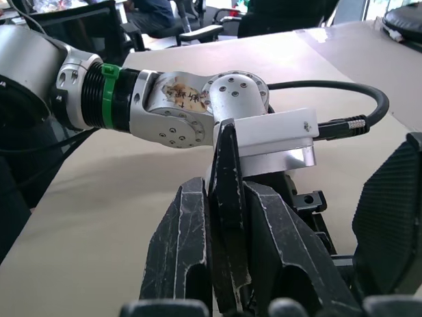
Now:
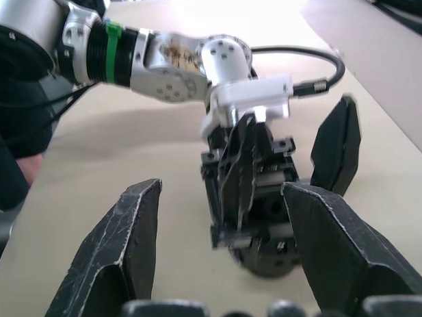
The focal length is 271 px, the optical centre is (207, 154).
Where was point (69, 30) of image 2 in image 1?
[63, 73]
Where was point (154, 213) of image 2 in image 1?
on the gripper
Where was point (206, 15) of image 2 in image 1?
[221, 59]
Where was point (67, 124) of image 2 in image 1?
[64, 172]
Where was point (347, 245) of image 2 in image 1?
on the gripper
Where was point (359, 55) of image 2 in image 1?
[392, 92]
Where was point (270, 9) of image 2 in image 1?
[288, 51]
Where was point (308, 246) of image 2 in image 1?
on the gripper
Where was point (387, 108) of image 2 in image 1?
out of view
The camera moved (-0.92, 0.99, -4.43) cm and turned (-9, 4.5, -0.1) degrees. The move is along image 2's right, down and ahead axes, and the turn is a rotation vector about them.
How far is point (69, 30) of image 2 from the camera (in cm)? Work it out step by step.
Match in image 1: (63, 73)
Lens distortion: small
With the camera's turn undone = (63, 73) rotated by (9, -4.5, 0.1) degrees = (24, 18)
Parallax in x = 24 - 69 = -45 px
Pixels from centre = 24 - 207 = -183 px
Depth = (focal length * move right - pixels from centre * move ahead) / parallax = (271 * (-0.92) - (-183) * (-4.43)) / (-45) = (-249.32 - 810.69) / (-45) = -1060.01 / (-45) = 23.6 cm
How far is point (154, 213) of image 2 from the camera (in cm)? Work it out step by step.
Match in image 1: it moves with the camera, so can't triangulate
Estimated depth ~ 8.5 cm
